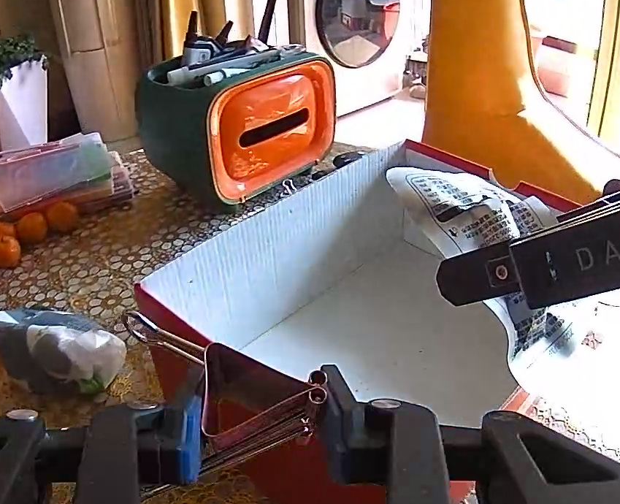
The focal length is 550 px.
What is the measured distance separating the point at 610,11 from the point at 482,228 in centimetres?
102.7

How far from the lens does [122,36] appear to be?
1.613 meters

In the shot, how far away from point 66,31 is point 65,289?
4.775ft

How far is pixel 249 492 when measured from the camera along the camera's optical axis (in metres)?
0.318

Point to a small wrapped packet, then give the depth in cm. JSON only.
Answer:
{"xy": [50, 346], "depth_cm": 33.0}

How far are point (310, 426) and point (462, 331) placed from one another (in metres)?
0.321

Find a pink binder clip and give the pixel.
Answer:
(247,397)

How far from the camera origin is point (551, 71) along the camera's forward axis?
2.278 meters

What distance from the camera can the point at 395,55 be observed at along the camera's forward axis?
2273 millimetres

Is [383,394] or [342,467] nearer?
[342,467]

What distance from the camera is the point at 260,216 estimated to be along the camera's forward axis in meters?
0.380

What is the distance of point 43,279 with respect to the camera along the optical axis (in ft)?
1.632

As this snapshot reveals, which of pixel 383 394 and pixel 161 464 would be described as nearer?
pixel 161 464

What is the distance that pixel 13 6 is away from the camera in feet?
4.988

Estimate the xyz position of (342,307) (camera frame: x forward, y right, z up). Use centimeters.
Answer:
(45.6, 2.7, -4.6)

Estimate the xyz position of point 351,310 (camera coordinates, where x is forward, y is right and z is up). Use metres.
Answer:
(0.453, 0.035, -0.048)

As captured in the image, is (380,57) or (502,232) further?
(380,57)

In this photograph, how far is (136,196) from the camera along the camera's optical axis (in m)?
0.625

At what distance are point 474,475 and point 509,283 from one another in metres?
0.069
